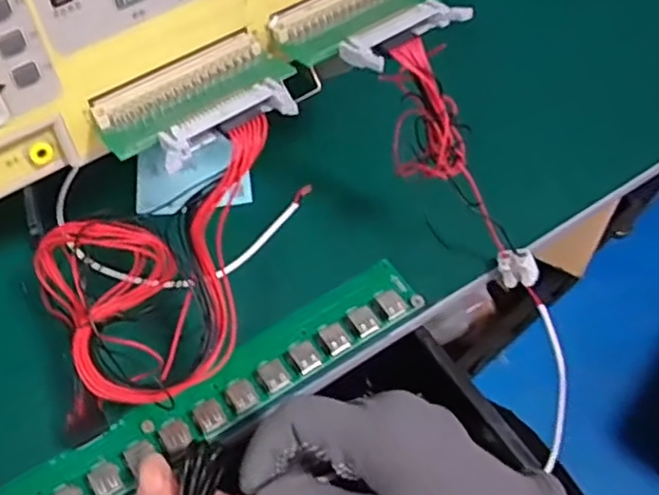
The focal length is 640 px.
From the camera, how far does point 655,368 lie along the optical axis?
46.82 inches

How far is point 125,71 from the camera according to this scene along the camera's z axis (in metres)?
0.293

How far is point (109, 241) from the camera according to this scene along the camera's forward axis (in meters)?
0.302

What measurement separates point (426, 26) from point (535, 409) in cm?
100.4

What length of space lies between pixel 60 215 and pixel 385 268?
0.208 meters

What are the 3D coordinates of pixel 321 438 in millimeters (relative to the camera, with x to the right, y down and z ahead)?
(-6, 84, 282)

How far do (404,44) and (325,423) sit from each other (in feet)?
0.623

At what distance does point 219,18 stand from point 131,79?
5.5cm

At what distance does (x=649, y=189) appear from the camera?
153.7cm

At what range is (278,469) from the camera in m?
0.298

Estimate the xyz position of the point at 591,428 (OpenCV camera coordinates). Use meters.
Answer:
(0.452, 0.320, 1.205)

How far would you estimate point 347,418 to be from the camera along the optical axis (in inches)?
11.13

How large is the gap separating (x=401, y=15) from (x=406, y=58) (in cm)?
3.1

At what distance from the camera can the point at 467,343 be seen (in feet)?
3.946

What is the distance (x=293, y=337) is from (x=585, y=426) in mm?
997

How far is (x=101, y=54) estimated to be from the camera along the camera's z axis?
0.280 m

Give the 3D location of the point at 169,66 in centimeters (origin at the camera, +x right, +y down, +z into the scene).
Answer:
(-8.2, -9.0, 30.9)

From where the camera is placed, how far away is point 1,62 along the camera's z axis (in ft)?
0.828
